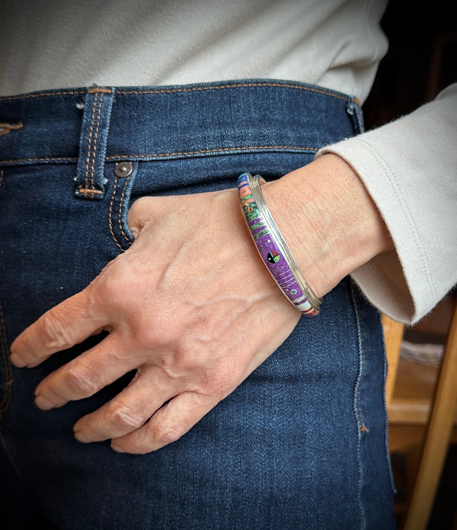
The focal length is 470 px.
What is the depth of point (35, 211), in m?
0.225
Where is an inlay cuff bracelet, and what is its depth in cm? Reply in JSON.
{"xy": [274, 247], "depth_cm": 18.8}
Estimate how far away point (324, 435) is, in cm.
23.2
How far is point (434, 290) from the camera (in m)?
0.207
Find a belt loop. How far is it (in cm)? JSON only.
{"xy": [93, 143], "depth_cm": 21.7}
